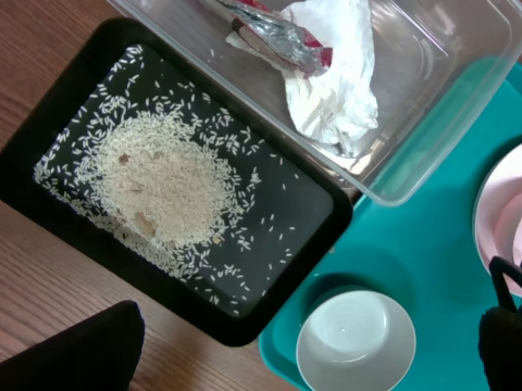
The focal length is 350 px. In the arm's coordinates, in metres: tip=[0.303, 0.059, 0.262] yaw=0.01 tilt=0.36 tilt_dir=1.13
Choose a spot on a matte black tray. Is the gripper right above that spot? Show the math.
Matte black tray: at (296, 201)
Where the gripper would land: (270, 195)
Gap right in the image ≈ 0.026 m
Gap up in the image ≈ -0.006 m
Image right, in the arm's axes = (cos(yaw), sin(yaw)) = (cos(0.01), sin(0.01)) = (1.000, 0.010)
Image up, in the arm's axes = (-sin(yaw), cos(yaw)) = (-0.010, 1.000)
Move = gap right × image right + gap up × image up = 0.026 × (1.000, 0.010) + (-0.006) × (-0.010, 1.000) = (0.026, -0.006) m
Target = tip + move = (0.303, 0.059) + (0.026, -0.006) = (0.329, 0.053) m
Length of the move = √(0.026² + (-0.006)²) = 0.027 m
Lined up (within 0.02 m)? 0.027 ≥ 0.02, so no
